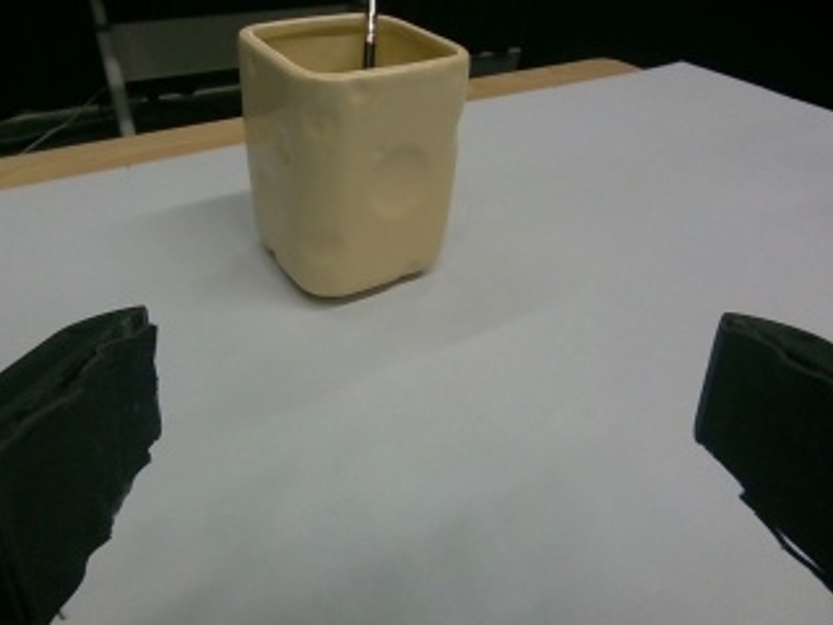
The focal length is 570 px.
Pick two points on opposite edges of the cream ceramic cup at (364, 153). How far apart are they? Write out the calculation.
True size ≈ 9.8 cm
Edges: (249, 162), (457, 146)
Apparent size = √((457 − 249)² + (162 − 146)²) = 209 px
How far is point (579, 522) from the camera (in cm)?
19.7
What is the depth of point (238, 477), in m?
0.204
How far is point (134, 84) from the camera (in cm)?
159.7
